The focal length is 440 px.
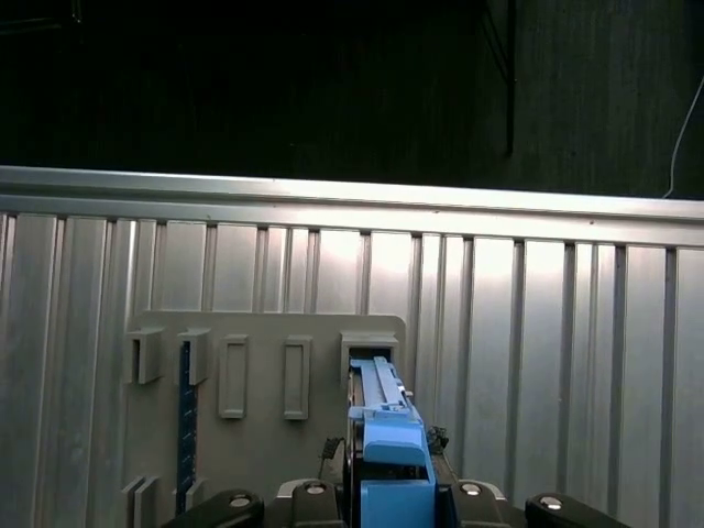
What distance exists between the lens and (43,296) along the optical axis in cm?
33.1

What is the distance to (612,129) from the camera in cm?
110.3

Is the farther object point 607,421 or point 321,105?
point 321,105

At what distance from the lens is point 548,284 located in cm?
33.3

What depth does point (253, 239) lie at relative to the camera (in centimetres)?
33.2

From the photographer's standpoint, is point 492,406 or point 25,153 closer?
point 492,406

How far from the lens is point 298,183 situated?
0.332 metres

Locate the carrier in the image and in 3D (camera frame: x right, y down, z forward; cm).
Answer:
[385, 430], at (1.1, 5.0, 13.5)

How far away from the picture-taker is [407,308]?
332mm

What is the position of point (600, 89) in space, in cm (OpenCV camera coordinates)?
(63.8, -46.0, 110.7)

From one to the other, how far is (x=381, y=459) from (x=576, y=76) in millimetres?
1260

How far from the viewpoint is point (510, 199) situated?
1.090 ft

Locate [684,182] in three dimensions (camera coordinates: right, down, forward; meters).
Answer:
(0.855, -0.223, 1.105)

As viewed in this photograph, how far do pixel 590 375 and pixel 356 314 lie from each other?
0.185m

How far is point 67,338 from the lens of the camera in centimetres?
33.0

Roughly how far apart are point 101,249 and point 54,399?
121 mm

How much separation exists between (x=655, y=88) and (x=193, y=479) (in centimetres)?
135.1

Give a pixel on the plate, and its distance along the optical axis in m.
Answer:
(265, 331), 0.321 m
